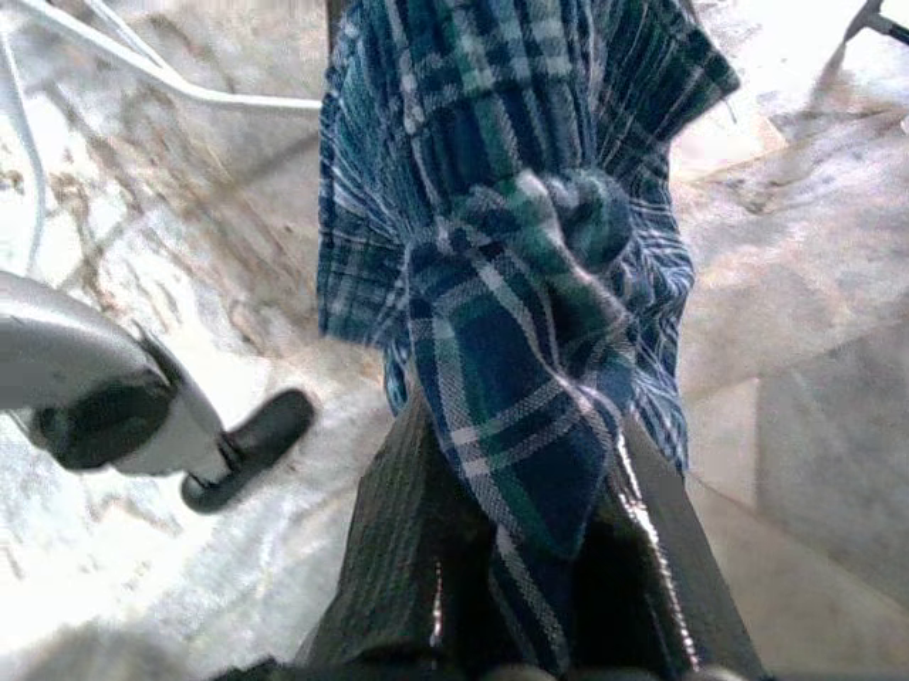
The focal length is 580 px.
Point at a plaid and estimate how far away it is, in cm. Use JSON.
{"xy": [503, 248], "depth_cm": 6.6}
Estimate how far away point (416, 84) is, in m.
0.07
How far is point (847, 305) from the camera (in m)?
0.79
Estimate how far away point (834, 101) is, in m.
0.92
